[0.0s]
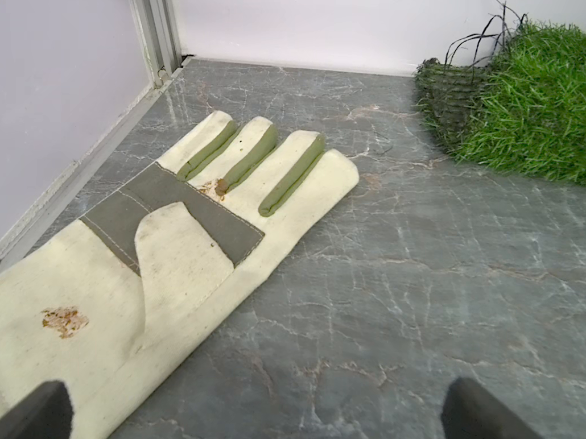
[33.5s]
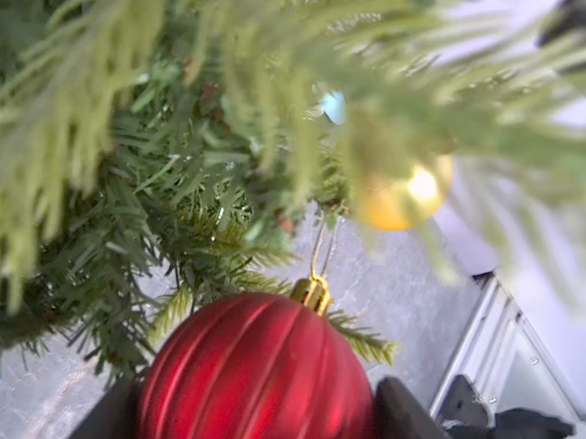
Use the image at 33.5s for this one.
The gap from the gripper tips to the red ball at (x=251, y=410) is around 2.5 cm.
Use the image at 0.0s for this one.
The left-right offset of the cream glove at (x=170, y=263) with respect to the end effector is 4.8 cm to the left.
